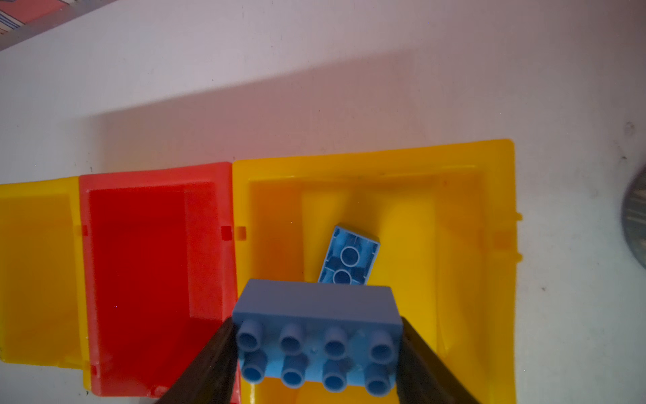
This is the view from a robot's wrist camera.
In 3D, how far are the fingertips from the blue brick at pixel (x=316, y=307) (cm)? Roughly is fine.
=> 2 centimetres
